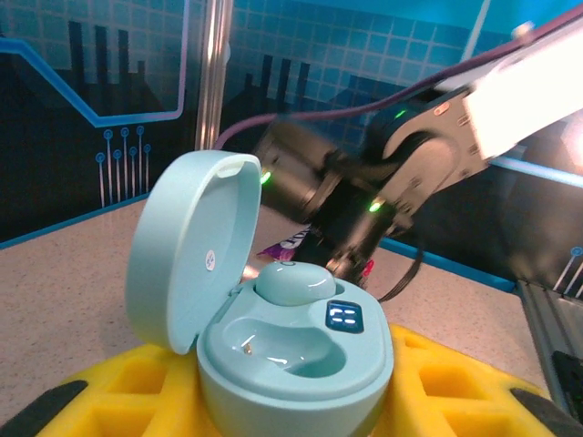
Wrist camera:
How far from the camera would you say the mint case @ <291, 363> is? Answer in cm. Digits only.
6.6

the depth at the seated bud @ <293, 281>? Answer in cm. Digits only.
8.1

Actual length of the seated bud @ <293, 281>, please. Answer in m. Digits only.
0.019

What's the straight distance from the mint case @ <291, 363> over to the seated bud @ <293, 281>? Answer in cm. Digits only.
2.0

